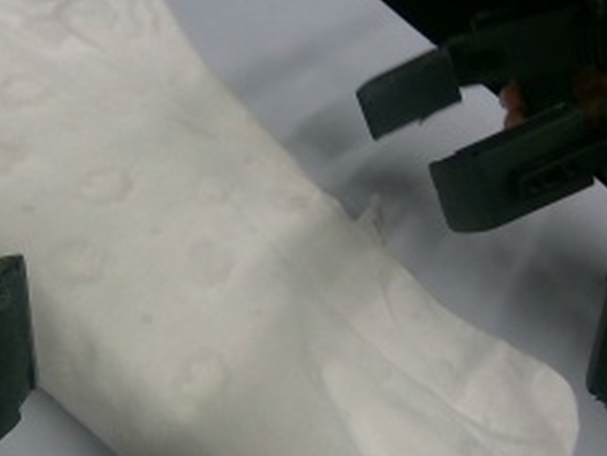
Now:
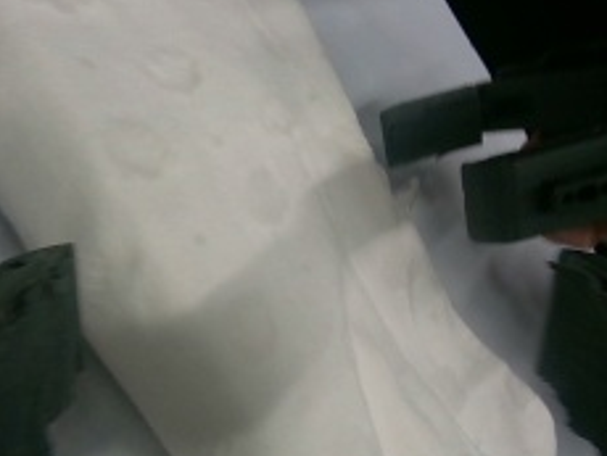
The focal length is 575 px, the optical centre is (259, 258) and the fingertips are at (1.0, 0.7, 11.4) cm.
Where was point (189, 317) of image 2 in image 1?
[142, 385]
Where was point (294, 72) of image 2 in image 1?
[225, 144]
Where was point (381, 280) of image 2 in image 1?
[353, 298]
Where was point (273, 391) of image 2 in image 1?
[229, 427]
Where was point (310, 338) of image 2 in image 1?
[265, 373]
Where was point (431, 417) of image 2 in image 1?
[423, 410]
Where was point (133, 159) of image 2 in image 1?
[75, 272]
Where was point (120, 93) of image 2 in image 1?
[58, 222]
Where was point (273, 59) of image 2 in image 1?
[201, 140]
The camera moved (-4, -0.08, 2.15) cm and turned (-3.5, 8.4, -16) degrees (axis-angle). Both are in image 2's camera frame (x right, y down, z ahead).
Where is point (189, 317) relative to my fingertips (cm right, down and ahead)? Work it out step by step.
Same point in image 1: (142, 385)
Lens distortion: small
With the camera's turn undone = (142, 385) rotated by (3.5, -8.4, 16) degrees = (26, 304)
Shift in x = 26 - 189 = -163 px
Pixels from centre = 26 - 259 = -233 px
Depth = (focal length × move right - pixels from centre × move ahead) / shift = (575 × (-4) - (-233) × 2.15) / (-163) = (-2300 - (-500.95)) / (-163) = -1799.05 / (-163) = 11.0 cm
Right of the camera = (x - centre x) × depth / focal length = (189 - 259) × 11.0 / 575 = -1.3 cm
Down from the camera = (y - centre y) × depth / focal length = (317 - 258) × 11.0 / 575 = 1.1 cm
Offset = (right, down, depth) - fingertips = (-1.3, 1.1, 11.0) - (1.0, 0.7, 11.4) = (-2.3, 0.4, -0.4) cm
Between the fingers? maybe
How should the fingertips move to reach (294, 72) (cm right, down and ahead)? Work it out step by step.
Same point in image 1: (225, 144)
Lens distortion: small
With the camera's turn undone = (225, 144) rotated by (3.5, -8.4, 16) degrees = (178, 88)
Shift in x = 178 - 294 = -116 px
Pixels from centre = 178 - 259 = -81 px
Depth = (focal length × move right - pixels from centre × move ahead) / shift = (575 × (-4) - (-81) × 2.15) / (-116) = (-2300 - (-174.15)) / (-116) = -2125.85 / (-116) = 18.3 cm
Right of the camera = (x - centre x) × depth / focal length = (294 - 259) × 18.3 / 575 = 1.1 cm
Down from the camera = (y - centre y) × depth / focal length = (72 - 258) × 18.3 / 575 = -5.9 cm
Offset = (right, down, depth) - fingertips = (1.1, -5.9, 18.3) - (1.0, 0.7, 11.4) = (0.1, -6.6, 6.9) cm
Between the fingers? no
